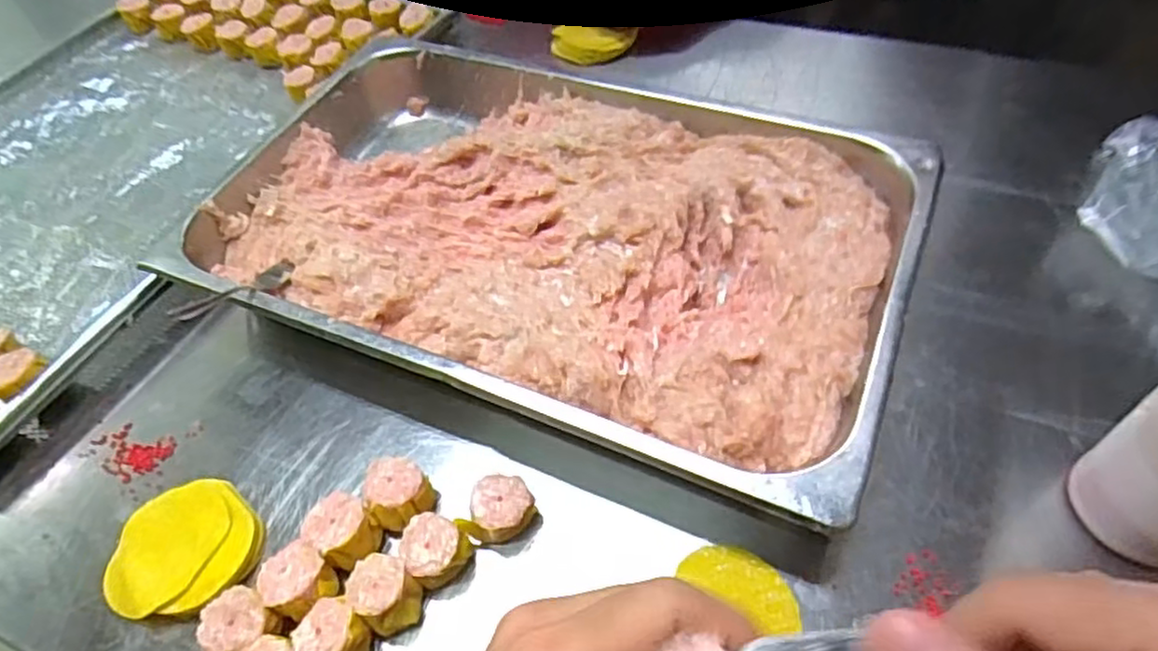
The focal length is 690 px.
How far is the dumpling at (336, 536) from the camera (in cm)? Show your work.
Opposite edges: (321, 498), (377, 551)
Actual size ≈ 4.6 cm
Apparent size = √((377 − 321)² + (551 − 498)²) = 77 px
Distance from the camera = focal length × actual size ÷ apparent size = 690 × 4.6 ÷ 77 = 41.2 cm
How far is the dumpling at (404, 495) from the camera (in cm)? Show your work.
Opposite edges: (372, 461), (411, 517)
Actual size ≈ 4.3 cm
Apparent size = √((411 − 372)² + (517 − 461)²) = 68 px
Distance from the camera = focal length × actual size ÷ apparent size = 690 × 4.3 ÷ 68 = 43.6 cm
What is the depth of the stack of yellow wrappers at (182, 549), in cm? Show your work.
Opposite edges: (105, 602), (248, 502)
Actual size ≈ 10.9 cm
Apparent size = √((248 − 105)² + (602 − 502)²) = 174 px
Distance from the camera = focal length × actual size ÷ apparent size = 690 × 10.9 ÷ 174 = 43.2 cm
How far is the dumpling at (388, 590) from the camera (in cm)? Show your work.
Opposite edges: (358, 560), (410, 628)
Actual size ≈ 4.9 cm
Apparent size = √((410 − 358)² + (628 − 560)²) = 86 px
Distance from the camera = focal length × actual size ÷ apparent size = 690 × 4.9 ÷ 86 = 39.3 cm
